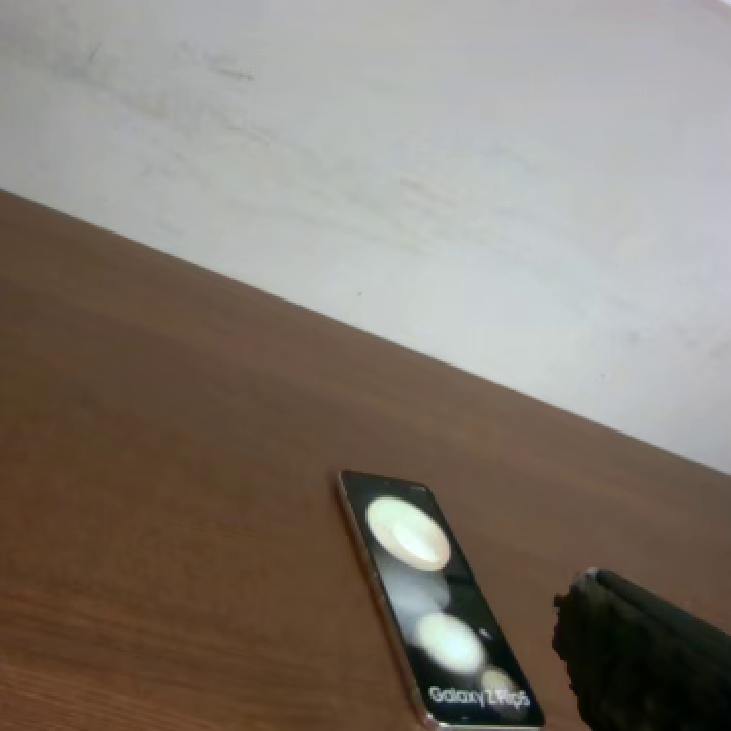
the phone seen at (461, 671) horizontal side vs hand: Right.
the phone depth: 32.6 centimetres.
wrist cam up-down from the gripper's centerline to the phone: Down: 20.7 centimetres.
